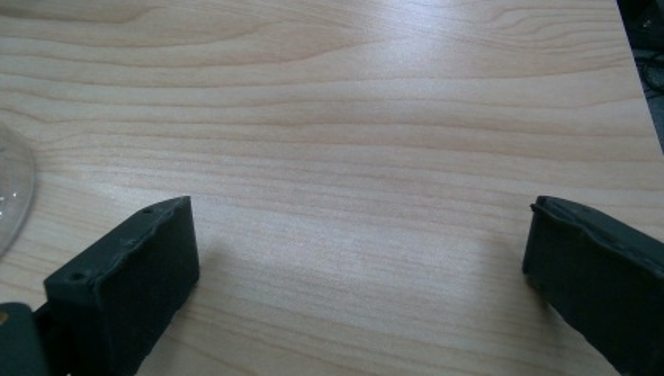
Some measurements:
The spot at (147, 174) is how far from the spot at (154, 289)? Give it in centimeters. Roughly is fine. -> around 6 centimetres
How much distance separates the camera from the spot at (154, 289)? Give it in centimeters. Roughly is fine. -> around 7 centimetres
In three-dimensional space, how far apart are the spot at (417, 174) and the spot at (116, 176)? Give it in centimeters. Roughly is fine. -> around 10 centimetres
